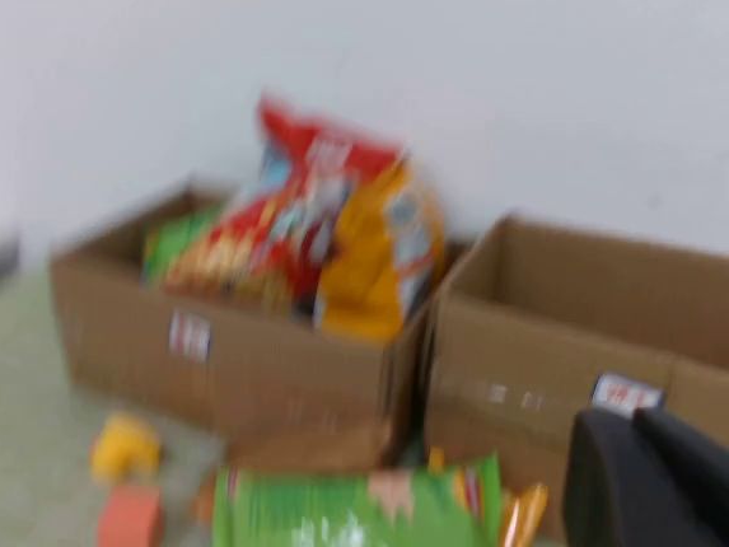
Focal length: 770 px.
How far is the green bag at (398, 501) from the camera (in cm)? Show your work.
Physical span ≈ 20.1 cm
Endpoints: (215, 501), (501, 501)
Apparent span = 501 − 215 = 286 px
Depth = focal length × physical span / apparent span = 770 × 20.1 / 286 = 54.1 cm
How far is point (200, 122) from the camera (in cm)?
79.7
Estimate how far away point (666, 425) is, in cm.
10.8
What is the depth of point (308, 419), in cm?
58.6
